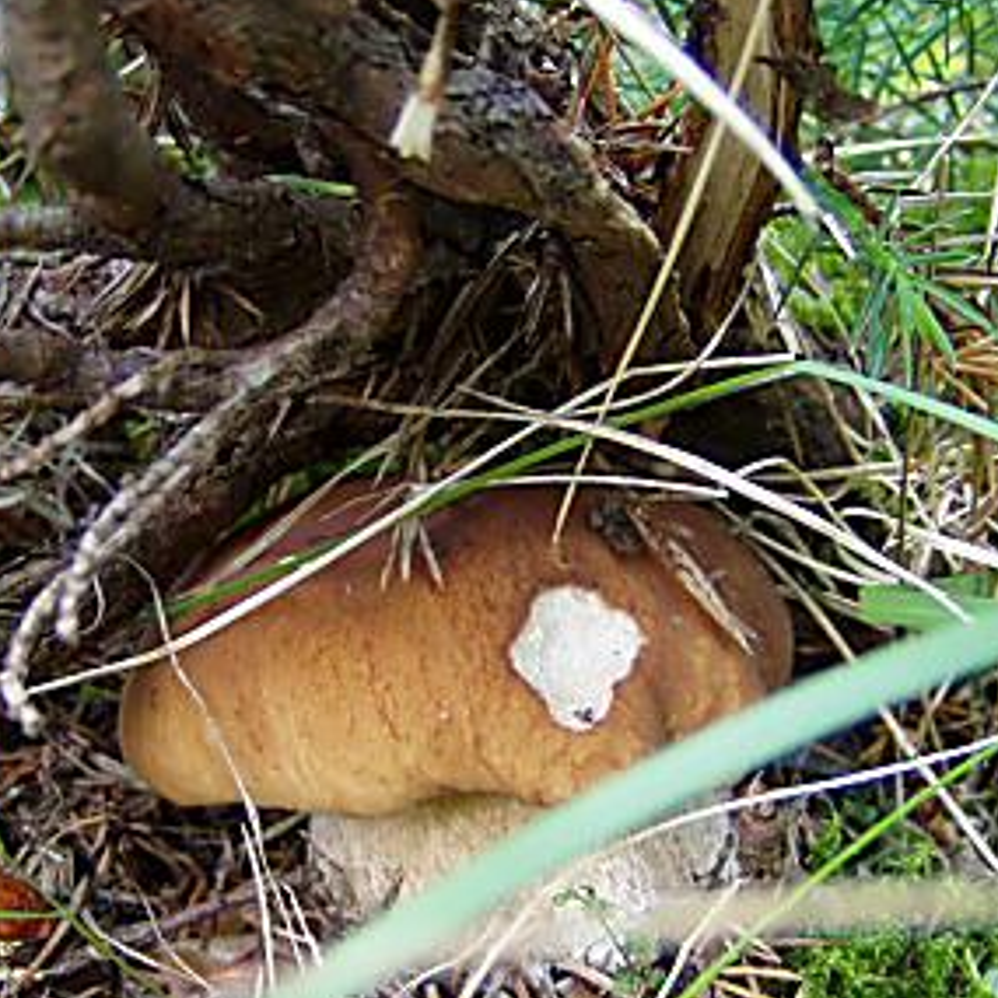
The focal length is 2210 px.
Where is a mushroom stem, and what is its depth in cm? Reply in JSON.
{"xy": [558, 901], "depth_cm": 35.8}
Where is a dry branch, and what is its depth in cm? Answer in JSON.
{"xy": [232, 425], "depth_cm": 31.4}
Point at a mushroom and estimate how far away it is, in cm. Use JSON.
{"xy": [467, 684], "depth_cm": 34.5}
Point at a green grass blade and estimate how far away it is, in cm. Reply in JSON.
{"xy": [597, 828], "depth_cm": 22.4}
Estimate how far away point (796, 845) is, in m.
0.387
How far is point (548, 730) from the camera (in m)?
0.345
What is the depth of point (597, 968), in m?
0.369
